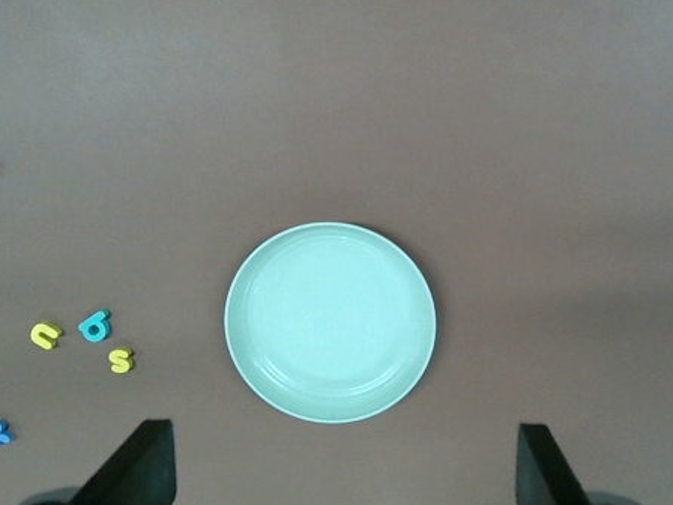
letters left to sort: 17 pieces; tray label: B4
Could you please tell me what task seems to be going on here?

Possibly putting letters on a plate

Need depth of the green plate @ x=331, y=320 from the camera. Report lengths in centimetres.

approximately 57.2 cm

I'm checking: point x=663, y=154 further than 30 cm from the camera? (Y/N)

Y

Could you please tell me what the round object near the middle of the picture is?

It is a plate.

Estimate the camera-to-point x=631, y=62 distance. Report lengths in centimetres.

approximately 48.8 cm

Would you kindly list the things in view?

There is a mint-green plate, two yellow letters, a blue letter, part of another blue piece at the left edge, and two dark gripper fingers.

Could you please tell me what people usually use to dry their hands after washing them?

A towel

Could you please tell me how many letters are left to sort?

There are 17 pieces left to sort.

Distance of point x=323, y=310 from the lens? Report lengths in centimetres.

approximately 57.1 cm

